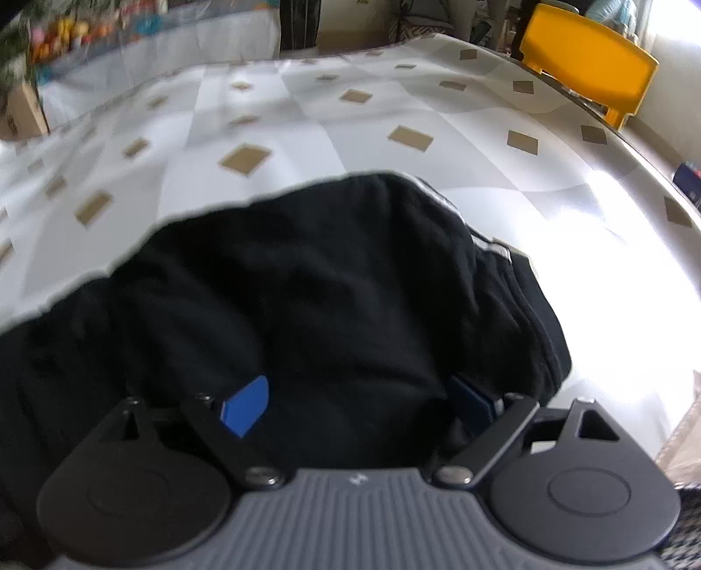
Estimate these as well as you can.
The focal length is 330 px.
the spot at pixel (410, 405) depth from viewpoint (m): 0.155
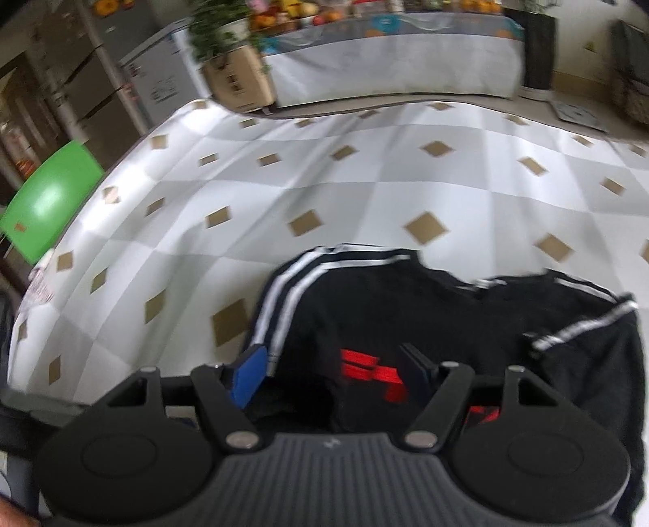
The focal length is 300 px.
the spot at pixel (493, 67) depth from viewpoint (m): 0.949
